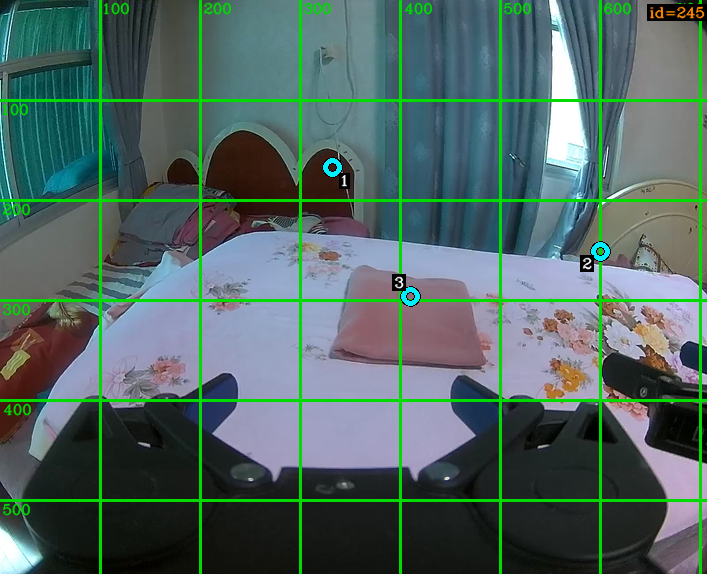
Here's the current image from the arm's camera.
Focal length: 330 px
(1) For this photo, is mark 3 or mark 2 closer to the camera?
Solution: mark 3
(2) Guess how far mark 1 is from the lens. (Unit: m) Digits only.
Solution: 1.76
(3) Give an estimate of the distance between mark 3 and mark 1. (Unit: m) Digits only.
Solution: 1.33
